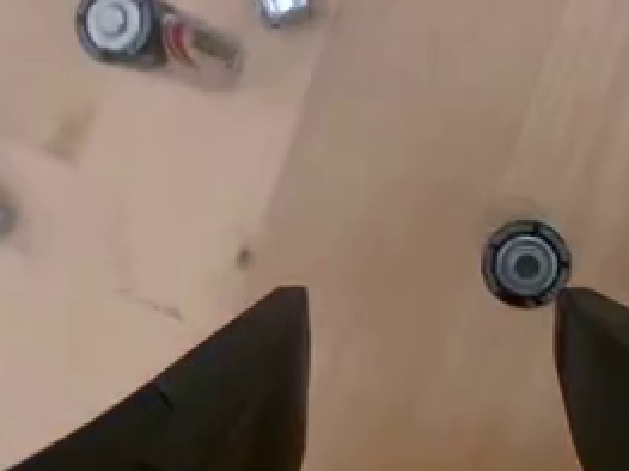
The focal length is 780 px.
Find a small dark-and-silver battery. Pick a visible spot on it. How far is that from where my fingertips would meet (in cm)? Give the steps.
Where the fingertips would meet: at (443, 330), depth: about 11.0 cm
Small dark-and-silver battery: at (139, 34), depth: about 12.8 cm
Ahead = object depth - fingertip depth = 12.8 - 11.0 = 1.8 cm
Right of the fingertips: about -4.9 cm
Down from the fingertips: about -4.6 cm
Total distance = sqrt(ahead^2 + right^2 + down^2) = sqrt(1.8^2 + (-4.9)^2 + (-4.6)^2) = 7.0 cm
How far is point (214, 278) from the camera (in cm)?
17.9
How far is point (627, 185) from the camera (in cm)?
16.6
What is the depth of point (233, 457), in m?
0.069
